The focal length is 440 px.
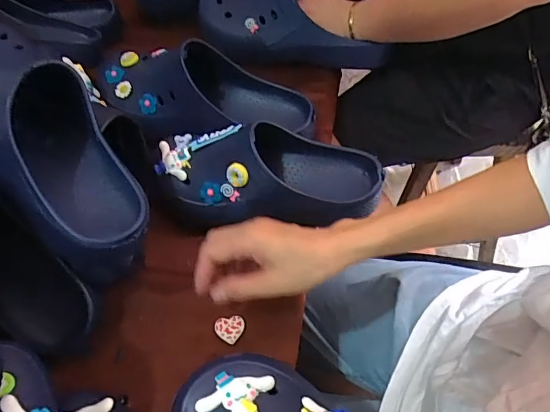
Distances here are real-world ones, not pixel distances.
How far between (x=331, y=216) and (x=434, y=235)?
12.1cm

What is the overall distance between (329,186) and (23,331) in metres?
0.35

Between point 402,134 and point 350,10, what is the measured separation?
0.19m

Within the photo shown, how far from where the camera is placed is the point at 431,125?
647 mm

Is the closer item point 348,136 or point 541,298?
point 541,298

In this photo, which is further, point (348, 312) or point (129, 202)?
point (348, 312)

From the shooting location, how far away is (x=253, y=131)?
0.45 meters

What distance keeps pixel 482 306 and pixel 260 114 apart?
359 millimetres

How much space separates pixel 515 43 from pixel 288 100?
0.956 feet

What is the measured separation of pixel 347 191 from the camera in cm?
51.2

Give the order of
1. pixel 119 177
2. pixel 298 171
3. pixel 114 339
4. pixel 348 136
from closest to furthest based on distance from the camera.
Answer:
pixel 119 177, pixel 114 339, pixel 298 171, pixel 348 136

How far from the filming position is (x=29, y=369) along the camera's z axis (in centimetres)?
33.7

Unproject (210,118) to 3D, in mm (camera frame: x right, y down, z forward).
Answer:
(-80, -109, 546)

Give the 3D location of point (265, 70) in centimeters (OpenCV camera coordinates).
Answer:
(-1.4, -20.6, 67.0)

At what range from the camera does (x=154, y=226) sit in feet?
1.71

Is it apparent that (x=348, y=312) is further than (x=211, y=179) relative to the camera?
Yes

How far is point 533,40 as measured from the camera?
0.55 metres

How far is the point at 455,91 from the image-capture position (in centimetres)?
60.9

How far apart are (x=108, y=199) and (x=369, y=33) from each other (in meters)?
0.41

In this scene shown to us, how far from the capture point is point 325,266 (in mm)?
373

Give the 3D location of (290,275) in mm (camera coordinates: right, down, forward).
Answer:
(13, 59, 374)

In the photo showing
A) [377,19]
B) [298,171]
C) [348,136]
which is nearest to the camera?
[298,171]

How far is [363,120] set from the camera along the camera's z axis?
657 millimetres
